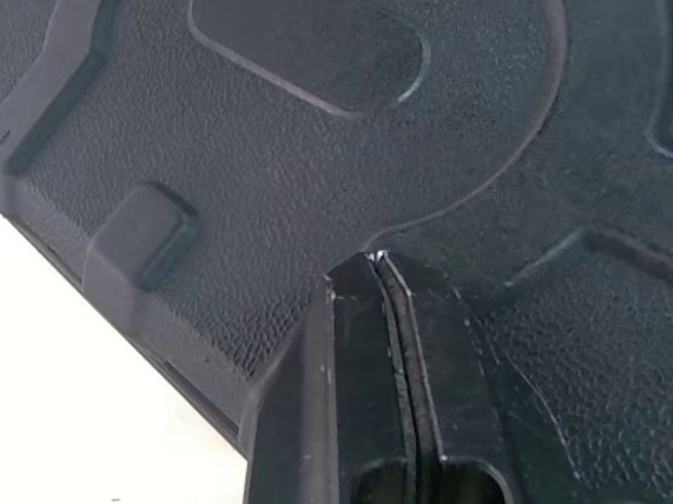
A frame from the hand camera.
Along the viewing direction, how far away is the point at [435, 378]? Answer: The depth of the point at [435, 378] is 6.6 cm.
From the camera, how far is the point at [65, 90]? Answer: The point at [65, 90] lies at roughly 14.6 cm from the camera.
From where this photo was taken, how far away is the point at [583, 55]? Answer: The depth of the point at [583, 55] is 11.0 cm.
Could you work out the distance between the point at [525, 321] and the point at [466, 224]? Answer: The Euclidean distance from the point at [525, 321] to the point at [466, 224] measures 1.8 cm.
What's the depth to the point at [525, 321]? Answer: Looking through the camera, the point at [525, 321] is about 9.7 cm away.
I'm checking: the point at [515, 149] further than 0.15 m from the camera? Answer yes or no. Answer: No
